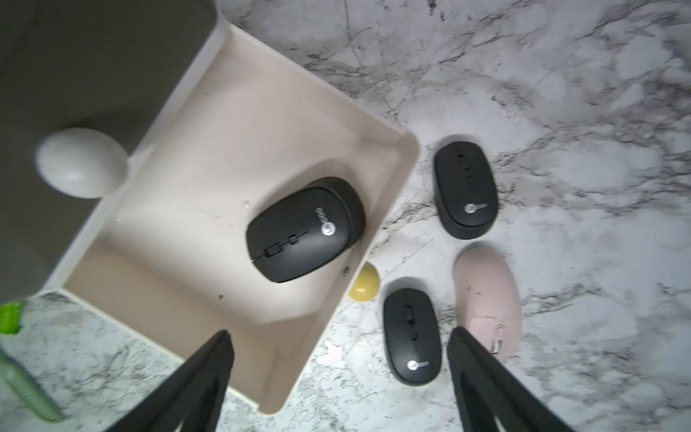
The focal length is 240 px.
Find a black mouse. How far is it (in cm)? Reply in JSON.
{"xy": [411, 329], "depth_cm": 25.0}
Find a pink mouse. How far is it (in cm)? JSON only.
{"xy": [488, 302], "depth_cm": 23.8}
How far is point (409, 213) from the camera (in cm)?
27.5
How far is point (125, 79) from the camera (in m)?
0.109
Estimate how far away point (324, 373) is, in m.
0.275
